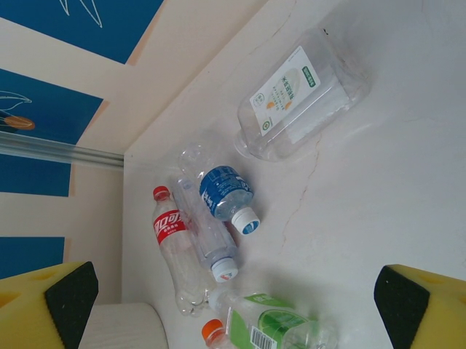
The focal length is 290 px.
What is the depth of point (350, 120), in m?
0.299
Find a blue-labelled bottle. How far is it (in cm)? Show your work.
Position in the image: (227, 195)
Opposite edges: (203, 199), (239, 175)
Size in the image = sqrt((239 - 203)^2 + (199 - 175)^2) = 43 px
Physical size ≈ 5.7 cm
Depth = focal length * physical size / size in the image = 290 * 5.7 / 43 = 38.4 cm
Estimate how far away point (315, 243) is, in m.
0.311
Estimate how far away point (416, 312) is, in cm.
7.5
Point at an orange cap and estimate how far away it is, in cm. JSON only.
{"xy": [214, 325], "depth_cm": 37.4}
